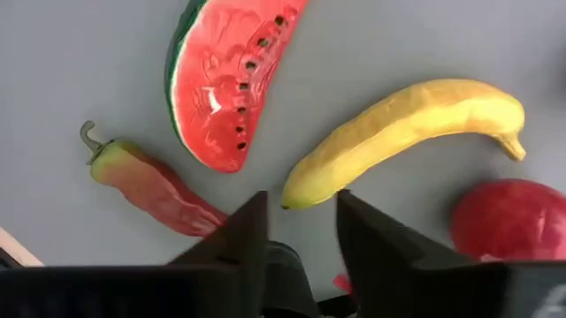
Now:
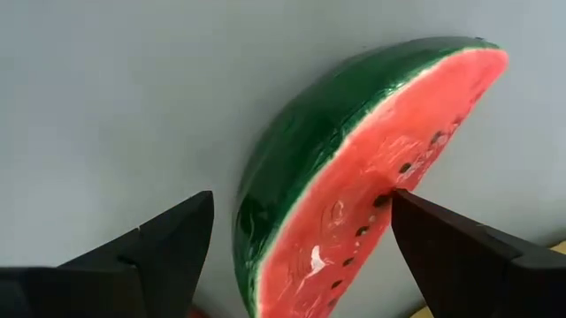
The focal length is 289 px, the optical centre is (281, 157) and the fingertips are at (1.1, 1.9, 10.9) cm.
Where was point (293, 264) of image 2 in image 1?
[195, 98]
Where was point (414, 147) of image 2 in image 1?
[264, 24]
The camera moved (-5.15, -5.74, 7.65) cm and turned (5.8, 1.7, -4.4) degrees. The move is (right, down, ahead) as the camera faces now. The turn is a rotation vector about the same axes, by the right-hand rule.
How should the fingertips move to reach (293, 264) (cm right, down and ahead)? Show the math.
Same point in image 1: (195, 98)
Lens distortion: small
With the camera's turn undone = (195, 98) rotated by (-5.8, -1.7, 4.4) degrees = (191, 121)
Parallax in y = 121 - 264 = -143 px
Pixels from centre = 121 - 157 = -36 px
Depth = (focal length * move down - pixels from centre * move ahead) / parallax = (289 * (-5.74) - (-36) * 7.65) / (-143) = (-1658.86 - (-275.4)) / (-143) = -1383.46 / (-143) = 9.7 cm
Right of the camera = (x - centre x) * depth / focal length = (293 - 281) * 9.7 / 289 = 0.4 cm
Down from the camera = (y - centre y) * depth / focal length = (264 - 157) * 9.7 / 289 = 3.6 cm
Offset = (right, down, depth) - fingertips = (0.4, 3.6, 9.7) - (1.1, 1.9, 10.9) = (-0.7, 1.7, -1.2) cm
Between the fingers? maybe
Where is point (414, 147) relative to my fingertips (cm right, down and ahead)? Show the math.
Same point in image 1: (264, 24)
Lens distortion: small
With the camera's turn undone = (264, 24) rotated by (-5.8, -1.7, 4.4) degrees = (265, 57)
Parallax in x = 265 - 414 = -149 px
Pixels from centre = 265 - 281 = -16 px
Depth = (focal length * move right - pixels from centre * move ahead) / parallax = (289 * (-5.15) - (-16) * 7.65) / (-149) = (-1488.35 - (-122.4)) / (-149) = -1365.95 / (-149) = 9.2 cm
Right of the camera = (x - centre x) * depth / focal length = (414 - 281) * 9.2 / 289 = 4.2 cm
Down from the camera = (y - centre y) * depth / focal length = (147 - 157) * 9.2 / 289 = -0.3 cm
Offset = (right, down, depth) - fingertips = (4.2, -0.3, 9.2) - (1.1, 1.9, 10.9) = (3.1, -2.2, -1.7) cm
Between the fingers? no
